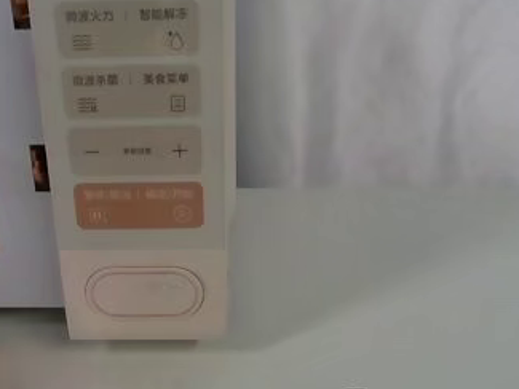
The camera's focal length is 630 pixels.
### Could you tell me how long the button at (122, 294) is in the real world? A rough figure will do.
approximately 6 cm

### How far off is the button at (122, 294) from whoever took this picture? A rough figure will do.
approximately 31 cm

